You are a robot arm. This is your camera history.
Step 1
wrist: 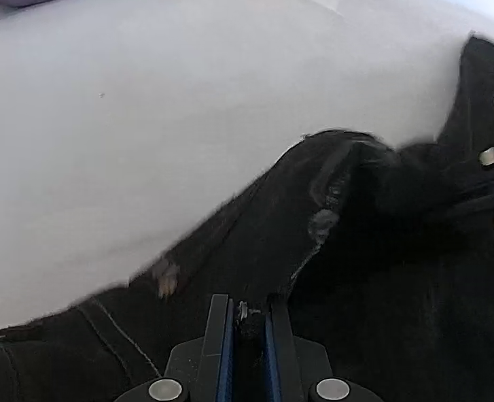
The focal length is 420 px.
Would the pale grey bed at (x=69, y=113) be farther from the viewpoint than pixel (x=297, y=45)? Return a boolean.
False

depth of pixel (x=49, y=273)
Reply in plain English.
28.1 centimetres, roughly.

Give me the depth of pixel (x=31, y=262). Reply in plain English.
Around 28.7 centimetres.

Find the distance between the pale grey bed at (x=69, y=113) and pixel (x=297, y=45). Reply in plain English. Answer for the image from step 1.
About 34.0 centimetres, straight-line.

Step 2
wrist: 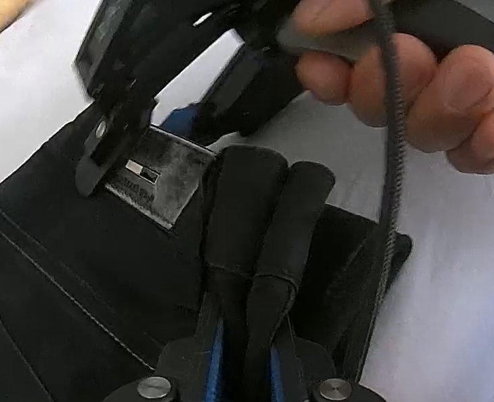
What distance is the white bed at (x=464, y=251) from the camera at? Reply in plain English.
15.7 centimetres.

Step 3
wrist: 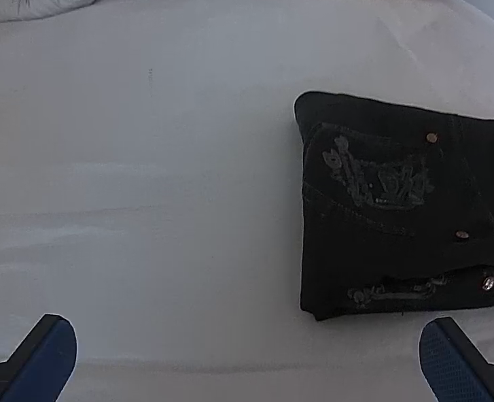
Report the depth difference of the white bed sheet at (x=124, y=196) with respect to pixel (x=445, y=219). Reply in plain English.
Looks like 6.7 centimetres.

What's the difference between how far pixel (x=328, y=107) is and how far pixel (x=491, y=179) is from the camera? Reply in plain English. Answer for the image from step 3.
6.4 centimetres farther.

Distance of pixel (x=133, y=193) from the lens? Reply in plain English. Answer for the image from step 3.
Depth: 38.1 centimetres.

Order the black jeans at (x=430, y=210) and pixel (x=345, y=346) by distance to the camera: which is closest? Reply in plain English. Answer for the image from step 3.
The nearer one is pixel (x=345, y=346).

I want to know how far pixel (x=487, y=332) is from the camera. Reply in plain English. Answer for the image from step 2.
That's 13.2 centimetres.

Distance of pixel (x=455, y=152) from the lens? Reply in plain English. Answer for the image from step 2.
Roughly 12.8 centimetres.

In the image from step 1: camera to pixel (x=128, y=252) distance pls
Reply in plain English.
Somewhere near 29.9 centimetres.

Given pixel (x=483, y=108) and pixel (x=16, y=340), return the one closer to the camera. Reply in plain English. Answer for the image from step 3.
Pixel (x=16, y=340), by the look of it.

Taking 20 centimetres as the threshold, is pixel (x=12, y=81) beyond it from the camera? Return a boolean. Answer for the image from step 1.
True

